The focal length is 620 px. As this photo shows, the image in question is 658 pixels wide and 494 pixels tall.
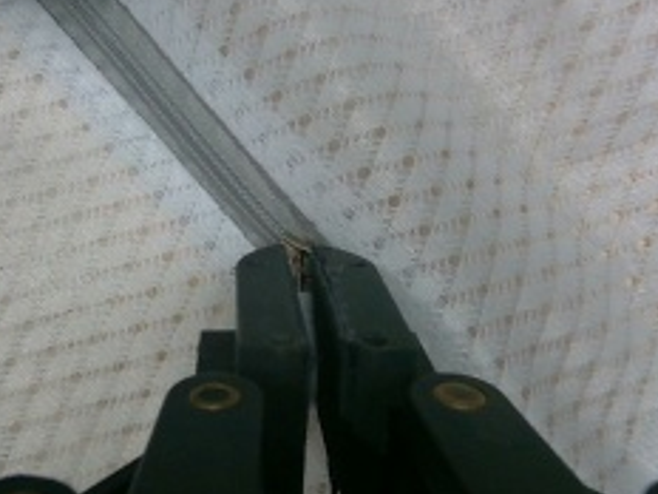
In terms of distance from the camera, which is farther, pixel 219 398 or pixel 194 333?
pixel 194 333

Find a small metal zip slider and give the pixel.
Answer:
(299, 254)

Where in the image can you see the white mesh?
(523, 134)

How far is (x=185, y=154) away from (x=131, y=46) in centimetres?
2.6

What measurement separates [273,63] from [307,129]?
1.4cm

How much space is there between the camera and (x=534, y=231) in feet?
0.389

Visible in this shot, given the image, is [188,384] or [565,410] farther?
[565,410]

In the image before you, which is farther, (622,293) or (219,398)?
(622,293)

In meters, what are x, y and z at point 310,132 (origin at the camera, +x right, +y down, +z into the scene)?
(-0.004, -0.021, 0.116)

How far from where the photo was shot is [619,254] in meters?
0.119

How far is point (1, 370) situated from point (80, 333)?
0.056 feet

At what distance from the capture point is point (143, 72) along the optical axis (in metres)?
0.117

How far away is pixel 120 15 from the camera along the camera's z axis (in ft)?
0.383

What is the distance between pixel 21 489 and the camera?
0.055 m

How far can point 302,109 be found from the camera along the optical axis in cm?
11.5

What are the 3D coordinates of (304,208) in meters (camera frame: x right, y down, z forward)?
(-0.004, -0.006, 0.099)

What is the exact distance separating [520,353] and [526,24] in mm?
61

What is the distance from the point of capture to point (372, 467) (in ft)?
0.244

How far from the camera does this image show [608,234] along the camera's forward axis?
11.9 cm
